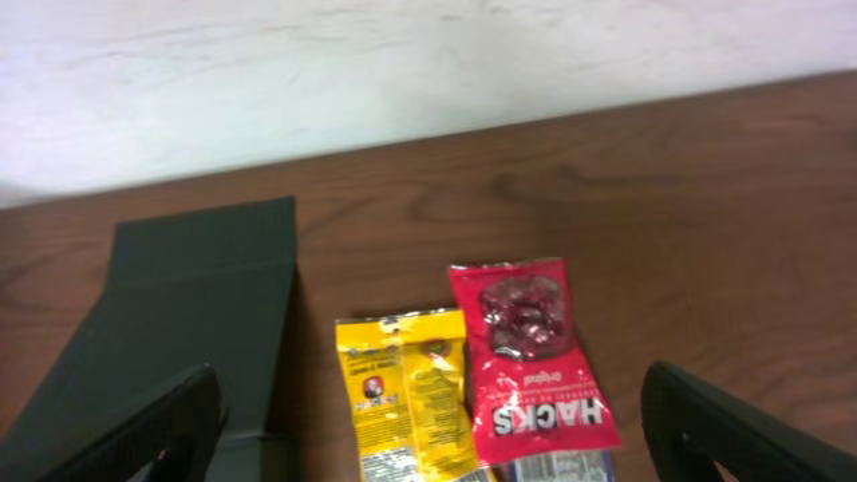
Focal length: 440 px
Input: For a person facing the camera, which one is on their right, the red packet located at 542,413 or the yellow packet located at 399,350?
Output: the yellow packet
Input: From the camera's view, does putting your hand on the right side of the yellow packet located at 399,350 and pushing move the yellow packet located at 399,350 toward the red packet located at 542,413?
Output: no
